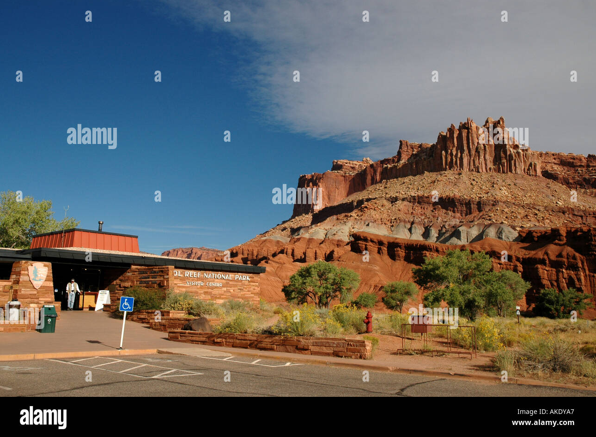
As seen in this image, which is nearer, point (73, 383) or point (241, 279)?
point (73, 383)

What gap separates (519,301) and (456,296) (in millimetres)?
44111

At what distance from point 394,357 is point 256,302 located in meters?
18.1

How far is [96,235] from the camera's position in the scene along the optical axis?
38.9 meters

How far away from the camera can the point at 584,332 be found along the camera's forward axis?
25.7m

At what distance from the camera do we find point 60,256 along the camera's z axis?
25.5 m

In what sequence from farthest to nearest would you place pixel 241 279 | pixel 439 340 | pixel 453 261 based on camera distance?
pixel 453 261
pixel 241 279
pixel 439 340

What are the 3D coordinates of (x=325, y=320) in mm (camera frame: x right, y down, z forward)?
(1084, 4095, 19332)

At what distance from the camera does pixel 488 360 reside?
13590 mm

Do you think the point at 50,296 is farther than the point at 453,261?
No

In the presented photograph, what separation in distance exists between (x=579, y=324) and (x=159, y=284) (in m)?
27.0

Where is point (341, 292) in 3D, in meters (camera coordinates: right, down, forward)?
(4.65, 7.92, 51.32)

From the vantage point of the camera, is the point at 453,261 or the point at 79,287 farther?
the point at 453,261

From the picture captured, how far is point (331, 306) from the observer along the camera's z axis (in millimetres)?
61418

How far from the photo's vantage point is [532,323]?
121 ft

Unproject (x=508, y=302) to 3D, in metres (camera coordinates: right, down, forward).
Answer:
(19.07, 7.61, 43.63)

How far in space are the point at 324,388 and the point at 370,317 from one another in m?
9.50

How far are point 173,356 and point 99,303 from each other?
15662 millimetres

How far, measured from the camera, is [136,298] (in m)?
23.8

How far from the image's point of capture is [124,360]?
41.9ft

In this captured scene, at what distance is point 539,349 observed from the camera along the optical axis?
1222cm

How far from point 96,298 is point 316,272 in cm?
2627
